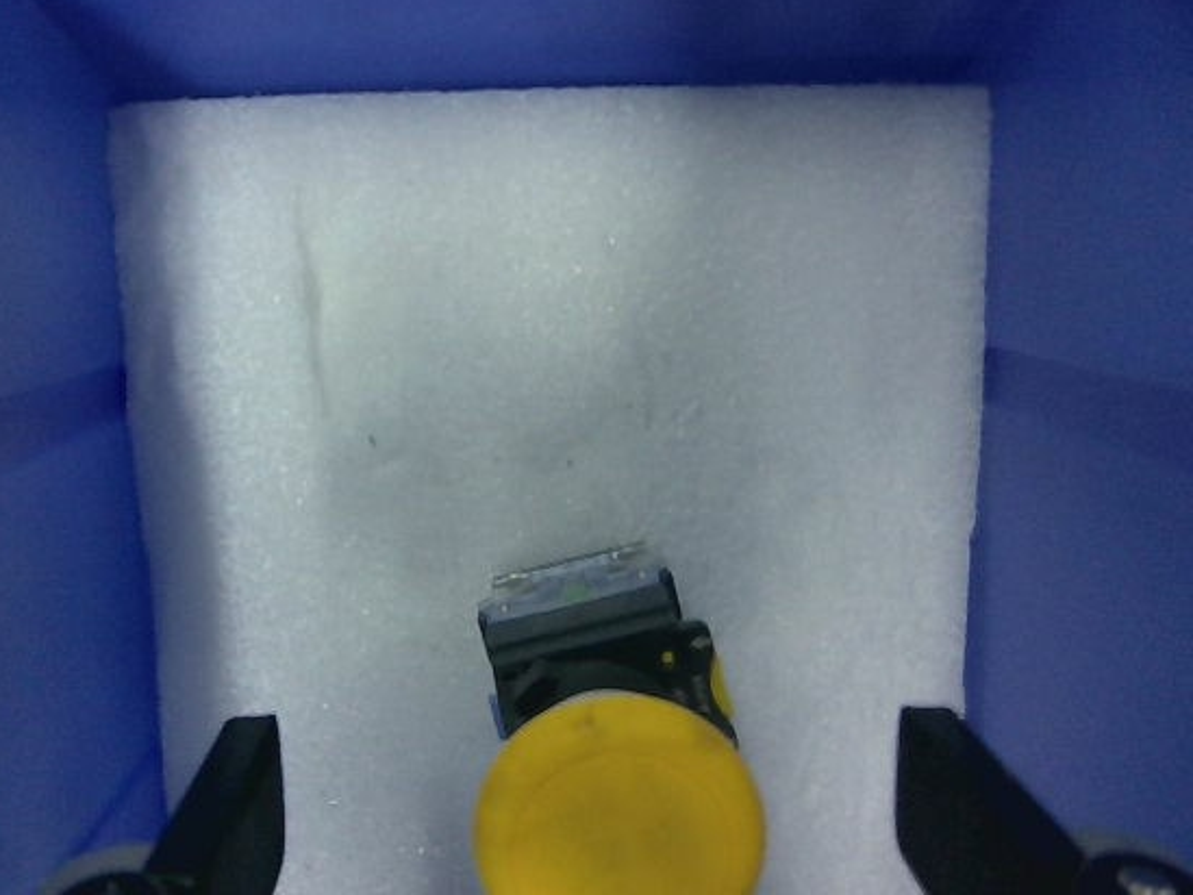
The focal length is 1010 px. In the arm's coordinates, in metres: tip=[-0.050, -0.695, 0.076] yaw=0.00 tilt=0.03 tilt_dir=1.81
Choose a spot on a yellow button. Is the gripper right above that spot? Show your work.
Yellow button: at (616, 796)
Spot straight below the gripper: (581, 738)
Offset right in the image: about 0.003 m
Offset up in the image: about 0.007 m, ignoring height (the point only appears below the landing spot because of the viewpoint)
Image right, in the arm's axes = (cos(yaw), sin(yaw)) = (cos(0.00), sin(0.00)) = (1.000, 0.000)
Image up, in the arm's axes = (-sin(yaw), cos(yaw)) = (0.000, 1.000)
Move = offset right * image right + offset up * image up = 0.003 * (1.000, 0.000) + 0.007 * (0.000, 1.000) = (0.003, 0.007) m
Goal = tip + move = (-0.050, -0.695) + (0.003, 0.007) = (-0.047, -0.688) m
Length of the move = sqrt(0.003^2 + 0.007^2) = 0.008 m
Lined up (within 0.02 m)? 0.008 < 0.02, so yes
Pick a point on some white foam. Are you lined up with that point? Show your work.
White foam: at (450, 339)
Spot straight below the gripper: (581, 738)
Offset right in the image: about -0.022 m
Offset up in the image: about 0.062 m
Image right, in the arm's axes = (cos(yaw), sin(yaw)) = (cos(0.00), sin(0.00)) = (1.000, 0.000)
Image up, in the arm's axes = (-sin(yaw), cos(yaw)) = (0.000, 1.000)
Move = offset right * image right + offset up * image up = -0.022 * (1.000, 0.000) + 0.062 * (0.000, 1.000) = (-0.022, 0.062) m
Goal = tip + move = (-0.050, -0.695) + (-0.022, 0.062) = (-0.072, -0.633) m
Length of the move = sqrt((-0.022)^2 + 0.062^2) = 0.066 m
Lined up (within 0.02 m)? 0.066 >= 0.02, so no
